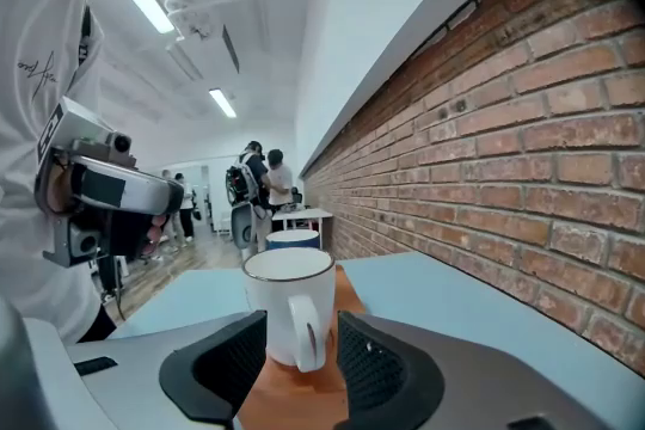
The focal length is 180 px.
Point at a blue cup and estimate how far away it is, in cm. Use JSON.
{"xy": [293, 238], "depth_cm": 23.5}
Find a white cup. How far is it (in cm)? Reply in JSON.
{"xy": [290, 283], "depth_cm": 11.7}
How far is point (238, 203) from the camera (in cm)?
175.0
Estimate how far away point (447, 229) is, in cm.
42.7
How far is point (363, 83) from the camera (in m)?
0.586
